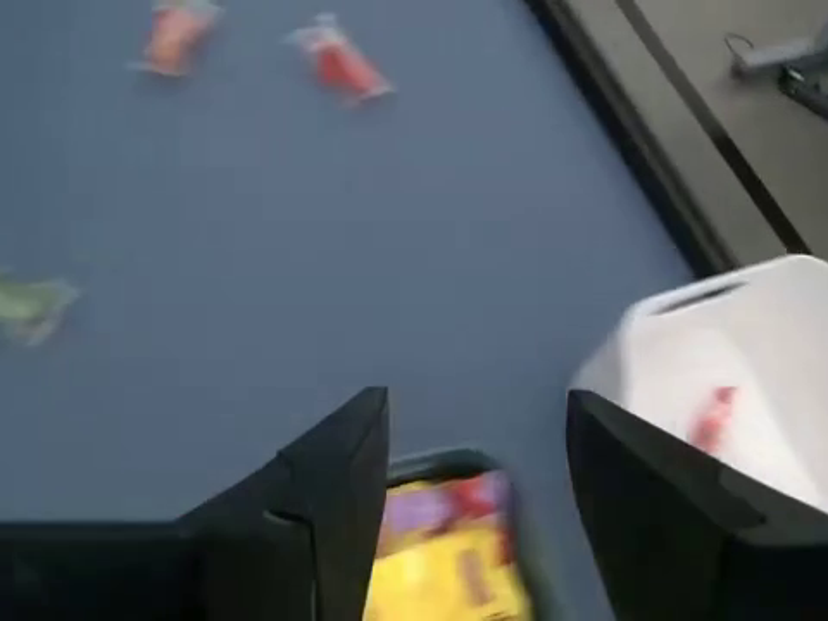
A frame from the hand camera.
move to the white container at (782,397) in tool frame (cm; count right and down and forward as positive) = (+19.8, +10.8, +19.7)
